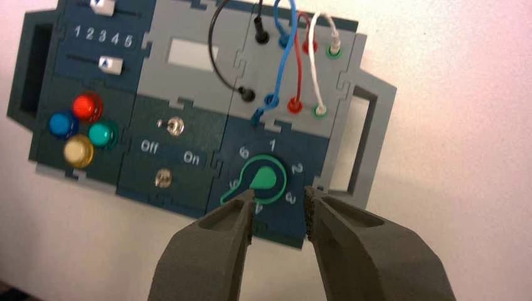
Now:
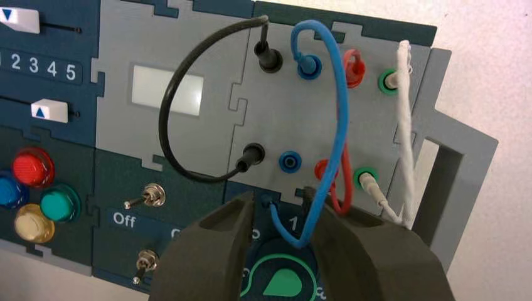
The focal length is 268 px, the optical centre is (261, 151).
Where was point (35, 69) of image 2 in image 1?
[103, 39]
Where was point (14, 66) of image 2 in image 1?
[88, 36]
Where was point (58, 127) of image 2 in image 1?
[111, 78]
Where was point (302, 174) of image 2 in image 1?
[279, 109]
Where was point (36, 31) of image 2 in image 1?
[111, 14]
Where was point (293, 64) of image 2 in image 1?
[276, 39]
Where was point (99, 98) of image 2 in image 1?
[145, 59]
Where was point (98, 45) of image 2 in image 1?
[150, 24]
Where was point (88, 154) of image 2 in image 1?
[130, 97]
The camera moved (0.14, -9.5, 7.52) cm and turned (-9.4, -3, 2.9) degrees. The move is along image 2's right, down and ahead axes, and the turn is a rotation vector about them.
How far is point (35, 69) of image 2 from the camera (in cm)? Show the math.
Match in image 1: (103, 39)
Lens distortion: small
Corrected for the turn = (103, 39) rotated by (9.4, 3, -2.9) degrees = (102, -4)
Shift in y = -4 − 69 = -73 px
Pixels from centre = -4 − 151 = -155 px
Depth = (focal length × move down − pixels from centre × move ahead) ÷ shift = (268 × (-9.5) − (-155) × 7.52) ÷ (-73) = (-2546 − (-1165.6)) ÷ (-73) = -1380.4 ÷ (-73) = 18.9 cm
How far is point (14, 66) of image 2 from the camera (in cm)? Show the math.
Match in image 1: (88, 36)
Lens distortion: small
Corrected for the turn = (88, 36) rotated by (9.4, 3, -2.9) degrees = (87, -6)
Shift in x = 87 − 14 = 73 px
Pixels from centre = 87 − 261 = -174 px
Depth = (focal length × move right − pixels from centre × move ahead) ÷ shift = (268 × 0.14 − (-174) × 7.52) ÷ 73 = (37.52 − (-1308.48)) ÷ 73 = 1346 ÷ 73 = 18.4 cm
